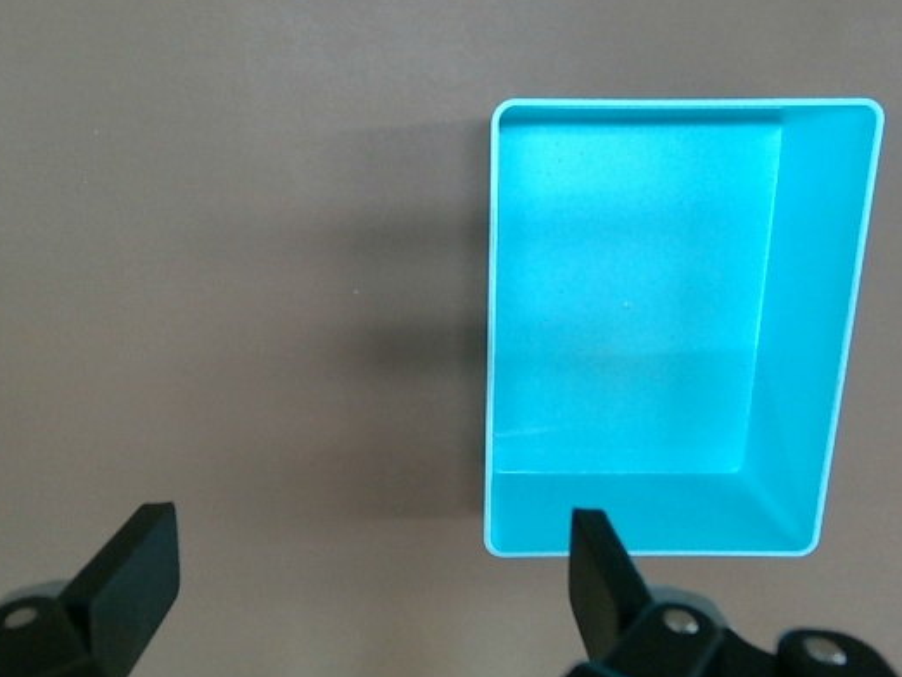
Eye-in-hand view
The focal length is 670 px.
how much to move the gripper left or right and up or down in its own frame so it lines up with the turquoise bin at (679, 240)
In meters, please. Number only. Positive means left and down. [-0.215, -0.050]
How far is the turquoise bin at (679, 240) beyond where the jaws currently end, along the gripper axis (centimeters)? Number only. 36.7
